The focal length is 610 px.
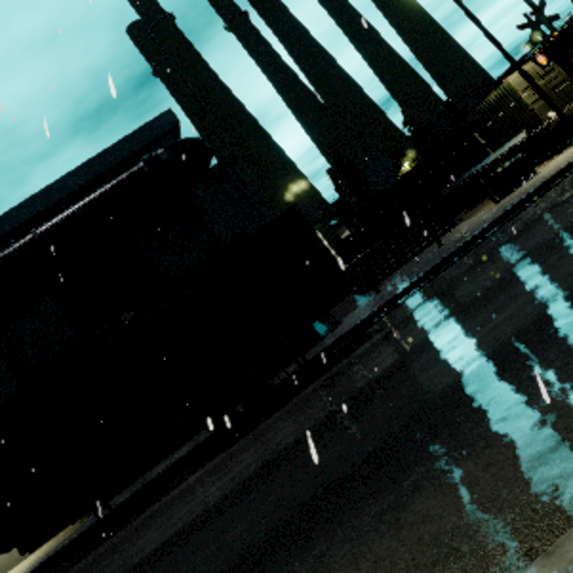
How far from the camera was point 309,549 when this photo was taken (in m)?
6.38

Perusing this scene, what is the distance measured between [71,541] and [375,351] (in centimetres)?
1005

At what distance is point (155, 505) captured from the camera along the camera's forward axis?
15181mm

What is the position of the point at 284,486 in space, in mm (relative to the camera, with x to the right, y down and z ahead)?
(-109, 2762, 9081)

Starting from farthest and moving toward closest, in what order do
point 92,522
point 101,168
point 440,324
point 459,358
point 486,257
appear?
point 101,168 > point 92,522 > point 486,257 > point 440,324 > point 459,358

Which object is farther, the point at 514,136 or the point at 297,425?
the point at 514,136

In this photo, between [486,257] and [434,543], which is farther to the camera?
[486,257]

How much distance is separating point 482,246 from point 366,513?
46.5ft

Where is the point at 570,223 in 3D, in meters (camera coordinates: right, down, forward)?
(5.58, -1.37, 13.12)

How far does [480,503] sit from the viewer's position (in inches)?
199

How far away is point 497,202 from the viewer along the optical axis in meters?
25.8

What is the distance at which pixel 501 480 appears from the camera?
516 centimetres

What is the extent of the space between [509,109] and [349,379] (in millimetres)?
21983

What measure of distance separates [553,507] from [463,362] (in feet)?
15.0

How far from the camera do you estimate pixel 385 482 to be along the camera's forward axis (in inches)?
264

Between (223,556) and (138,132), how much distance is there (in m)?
18.3

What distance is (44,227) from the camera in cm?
2116

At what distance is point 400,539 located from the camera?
5.33 metres

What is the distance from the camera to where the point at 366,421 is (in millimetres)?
9391

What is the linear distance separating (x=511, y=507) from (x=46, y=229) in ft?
64.7

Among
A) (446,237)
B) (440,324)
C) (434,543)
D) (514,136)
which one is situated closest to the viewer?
(434,543)

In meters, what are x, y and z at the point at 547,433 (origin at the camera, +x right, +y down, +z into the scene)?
(2.03, 1.12, 5.39)

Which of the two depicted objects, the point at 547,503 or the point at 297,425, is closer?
the point at 547,503
